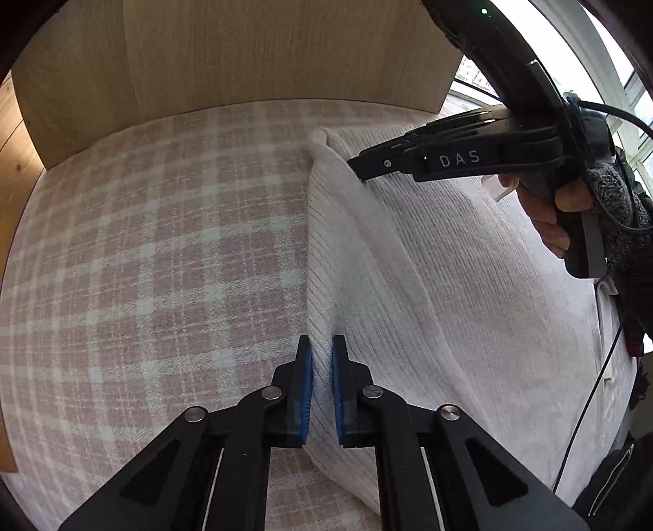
dist the pink plaid cloth at x=163, y=265 to the spot at x=159, y=377 (mm):
66
the pink plaid cloth at x=163, y=265 minus the spot at x=307, y=487 depth (mm):
31
distance from the cream ribbed sweater at x=449, y=285 to the spot at x=336, y=195 (mm):
92
